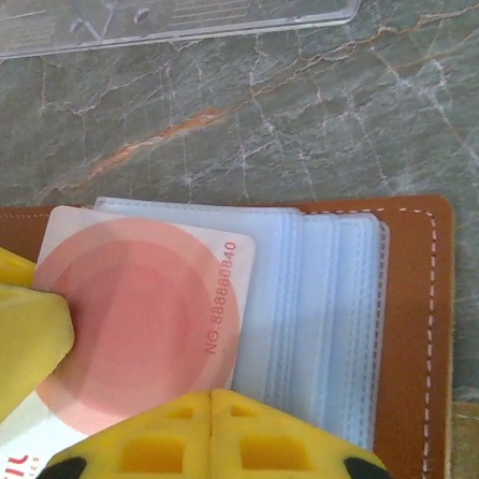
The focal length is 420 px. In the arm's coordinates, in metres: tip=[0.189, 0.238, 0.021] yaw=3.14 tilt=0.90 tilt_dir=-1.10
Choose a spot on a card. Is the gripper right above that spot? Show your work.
Card: at (145, 301)
Going straight down, the gripper lands at: (236, 410)
Gap right in the image ≈ -0.017 m
Gap up in the image ≈ 0.026 m
Image right, in the arm's axes = (cos(yaw), sin(yaw)) = (cos(3.14), sin(3.14)) = (-1.000, 0.002)
Image up, in the arm's axes = (-sin(yaw), cos(yaw)) = (-0.002, -1.000)
Move = gap right · image right + gap up · image up = -0.017 · (-1.000, 0.002) + 0.026 · (-0.002, -1.000) = (0.017, -0.026) m
Target = tip + move = (0.189, 0.238) + (0.017, -0.026) = (0.206, 0.212) m
Distance to move = √(0.017² + (-0.026)²) = 0.031 m
Lined up (within 0.02 m)? 0.031 ≥ 0.02, so no
